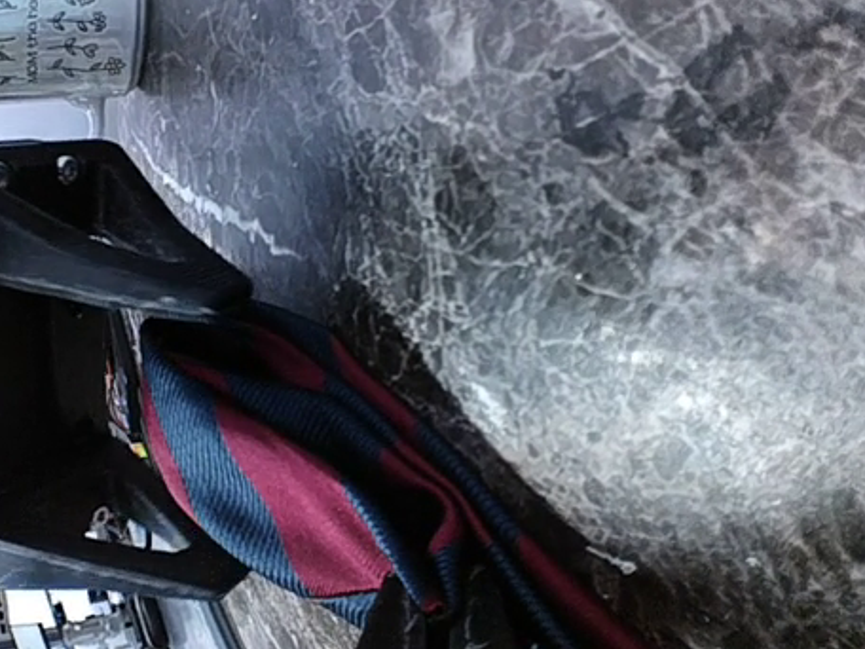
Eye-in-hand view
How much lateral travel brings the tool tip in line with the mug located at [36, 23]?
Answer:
Left: 20.1 cm
